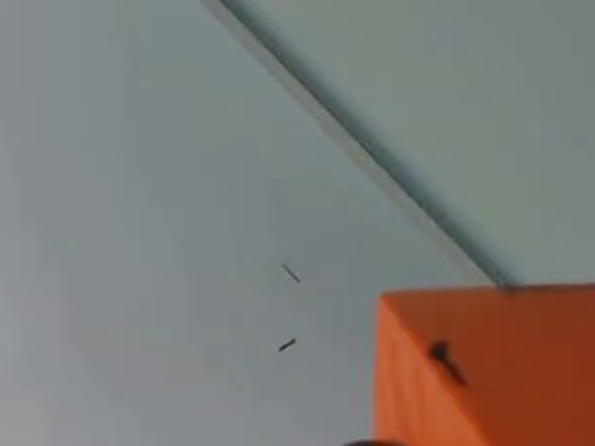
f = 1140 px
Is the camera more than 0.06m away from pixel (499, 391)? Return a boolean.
True
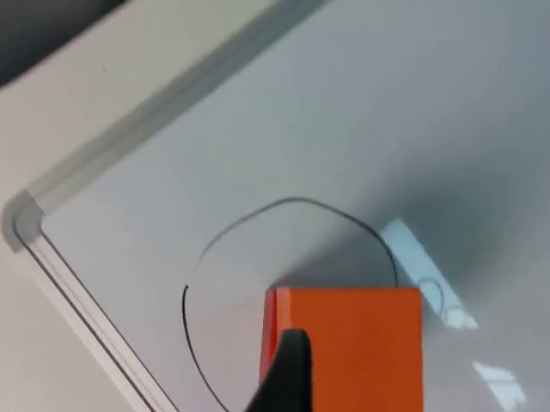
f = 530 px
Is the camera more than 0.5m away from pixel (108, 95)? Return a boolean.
False
